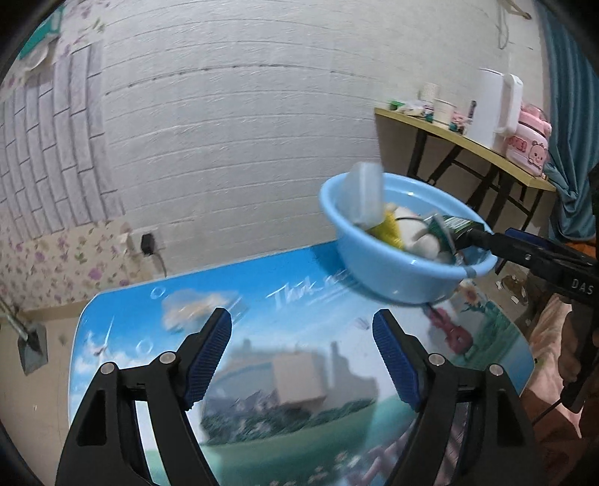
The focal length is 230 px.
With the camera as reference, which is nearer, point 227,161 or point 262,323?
point 262,323

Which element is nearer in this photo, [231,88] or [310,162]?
[231,88]

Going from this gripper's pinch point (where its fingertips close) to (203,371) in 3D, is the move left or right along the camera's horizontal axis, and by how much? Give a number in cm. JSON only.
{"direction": "left", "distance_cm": 3.6}

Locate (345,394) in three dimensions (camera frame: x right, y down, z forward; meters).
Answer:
(0.040, 0.128, 0.172)

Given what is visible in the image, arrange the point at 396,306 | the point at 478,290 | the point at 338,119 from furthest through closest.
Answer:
the point at 338,119 > the point at 478,290 > the point at 396,306

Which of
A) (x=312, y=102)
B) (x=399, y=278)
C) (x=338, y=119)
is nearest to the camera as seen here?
(x=399, y=278)

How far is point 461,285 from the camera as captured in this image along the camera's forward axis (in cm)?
28.6

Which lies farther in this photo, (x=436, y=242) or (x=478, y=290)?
(x=478, y=290)

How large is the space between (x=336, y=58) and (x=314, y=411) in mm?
810

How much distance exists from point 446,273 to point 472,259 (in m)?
0.116

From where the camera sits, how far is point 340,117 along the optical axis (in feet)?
2.157

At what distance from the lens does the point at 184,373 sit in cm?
6.2

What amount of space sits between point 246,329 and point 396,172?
91.0 cm

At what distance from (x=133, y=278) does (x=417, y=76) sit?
1361 millimetres

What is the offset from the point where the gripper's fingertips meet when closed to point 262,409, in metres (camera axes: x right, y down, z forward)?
(-0.032, 0.099, 0.026)

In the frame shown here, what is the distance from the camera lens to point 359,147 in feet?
2.471

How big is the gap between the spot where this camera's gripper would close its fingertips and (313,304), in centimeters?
12.7

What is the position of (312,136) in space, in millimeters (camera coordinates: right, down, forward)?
(36, -362, 671)

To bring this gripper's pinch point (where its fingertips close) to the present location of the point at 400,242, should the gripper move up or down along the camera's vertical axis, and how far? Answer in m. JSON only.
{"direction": "up", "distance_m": 0.042}

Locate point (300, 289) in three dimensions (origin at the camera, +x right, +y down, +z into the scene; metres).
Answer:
(0.000, 0.047, 0.270)

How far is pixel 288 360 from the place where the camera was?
173mm

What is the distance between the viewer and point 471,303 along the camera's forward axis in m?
0.256

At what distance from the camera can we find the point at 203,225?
0.723 m

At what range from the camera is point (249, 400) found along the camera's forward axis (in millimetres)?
162

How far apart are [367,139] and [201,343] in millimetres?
844

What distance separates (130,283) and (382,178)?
3.098ft

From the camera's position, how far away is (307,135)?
0.664 meters
